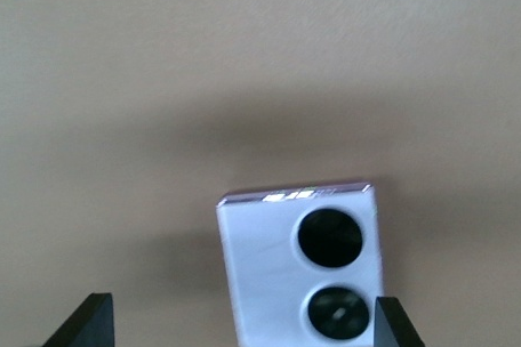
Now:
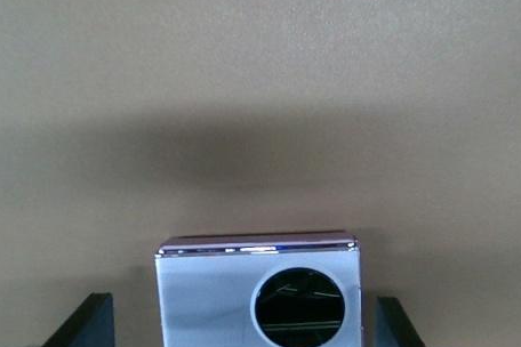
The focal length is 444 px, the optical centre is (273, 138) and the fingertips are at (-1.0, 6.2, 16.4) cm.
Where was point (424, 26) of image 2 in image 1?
[414, 14]
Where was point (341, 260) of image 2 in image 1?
[359, 200]
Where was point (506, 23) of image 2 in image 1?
[481, 6]
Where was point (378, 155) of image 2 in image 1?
[385, 118]
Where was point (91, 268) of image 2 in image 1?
[169, 220]
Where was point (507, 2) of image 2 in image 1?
out of view
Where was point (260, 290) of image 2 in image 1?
[299, 226]
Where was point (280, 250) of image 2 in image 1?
[312, 195]
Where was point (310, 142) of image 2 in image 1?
[331, 111]
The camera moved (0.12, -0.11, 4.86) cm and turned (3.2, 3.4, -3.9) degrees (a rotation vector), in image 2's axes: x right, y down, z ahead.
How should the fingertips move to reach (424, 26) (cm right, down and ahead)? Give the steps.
Same point in image 1: (414, 14)
Lens distortion: small
Corrected for the turn = (414, 14) rotated by (-3.2, -3.4, 3.9) degrees = (391, 51)
Disparity in x = 391 - 424 = -33 px
Pixels from centre = 391 - 273 = 118 px
Depth = (focal length * move right - pixels from centre * move ahead) / disparity = (444 * 0.12 - 118 * 4.86) / (-33) = (53.28 - 573.48) / (-33) = -520.2 / (-33) = 15.8 cm
Right of the camera = (x - centre x) * depth / focal length = (424 - 273) * 15.8 / 444 = 5.4 cm
Down from the camera = (y - centre y) * depth / focal length = (26 - 138) * 15.8 / 444 = -4.0 cm
Offset = (right, down, depth) - fingertips = (5.4, -4.0, 15.8) - (-1.0, 6.2, 16.4) = (6.4, -10.2, -0.6) cm
Between the fingers? no
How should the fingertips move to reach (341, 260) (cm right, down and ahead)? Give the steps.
Same point in image 1: (359, 200)
Lens distortion: small
Corrected for the turn = (359, 200) rotated by (-3.2, -3.4, 3.9) degrees = (327, 230)
Disparity in y = 230 - 260 = -30 px
Pixels from centre = 230 - 138 = 92 px
Depth = (focal length * move down - pixels from centre * move ahead) / disparity = (444 * (-0.11) - 92 * 4.86) / (-30) = (-48.84 - 447.12) / (-30) = -495.96 / (-30) = 16.5 cm
Right of the camera = (x - centre x) * depth / focal length = (341 - 273) * 16.5 / 444 = 2.5 cm
Down from the camera = (y - centre y) * depth / focal length = (260 - 138) * 16.5 / 444 = 4.5 cm
Offset = (right, down, depth) - fingertips = (2.5, 4.5, 16.5) - (-1.0, 6.2, 16.4) = (3.5, -1.7, 0.1) cm
Between the fingers? maybe
